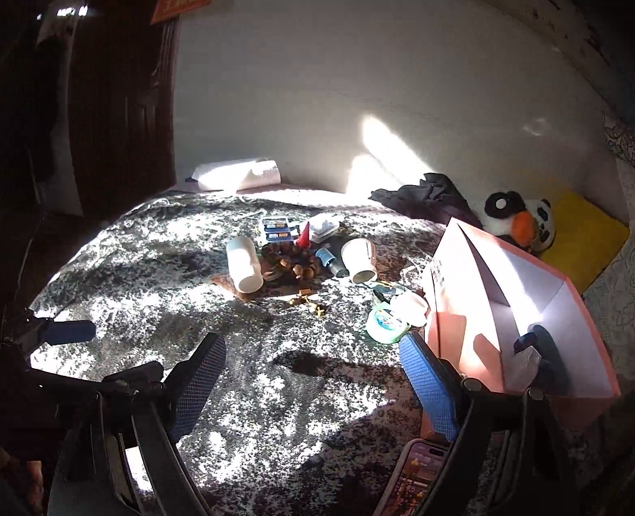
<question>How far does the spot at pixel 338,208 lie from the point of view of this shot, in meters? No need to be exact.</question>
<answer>The camera is 0.62 meters from the spot at pixel 338,208.</answer>
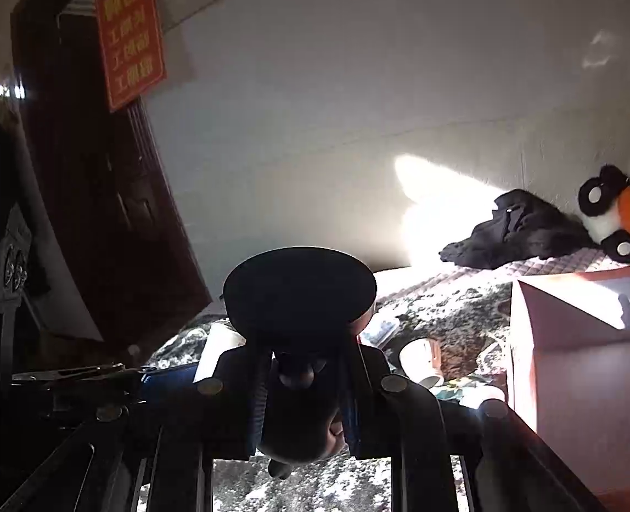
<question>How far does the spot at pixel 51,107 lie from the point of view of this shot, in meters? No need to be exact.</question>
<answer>The camera is 1.26 meters from the spot at pixel 51,107.</answer>
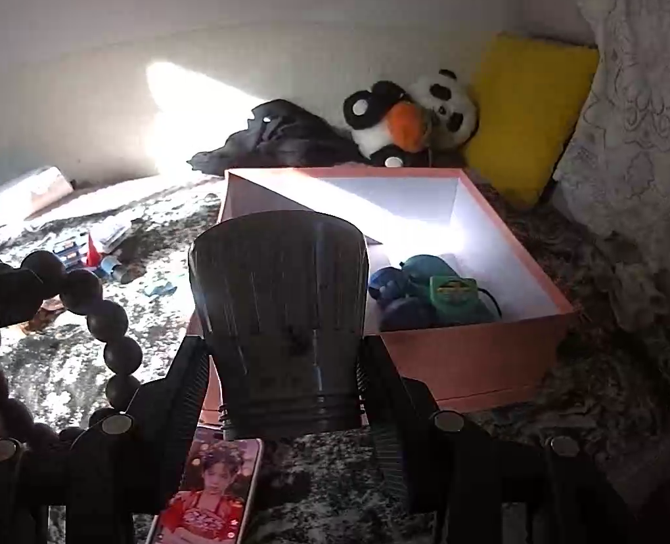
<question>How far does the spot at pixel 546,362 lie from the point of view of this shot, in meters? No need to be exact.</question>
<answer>The camera is 0.36 meters from the spot at pixel 546,362.</answer>
